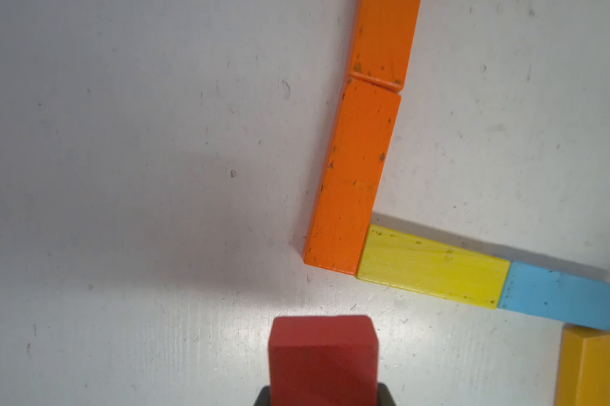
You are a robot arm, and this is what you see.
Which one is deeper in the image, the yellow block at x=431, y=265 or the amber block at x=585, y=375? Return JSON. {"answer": "amber block"}
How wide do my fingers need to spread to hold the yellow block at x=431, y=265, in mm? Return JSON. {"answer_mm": 27}
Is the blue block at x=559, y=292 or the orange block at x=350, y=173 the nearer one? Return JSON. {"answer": "orange block"}
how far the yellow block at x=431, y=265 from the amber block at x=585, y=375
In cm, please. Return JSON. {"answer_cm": 13.5}
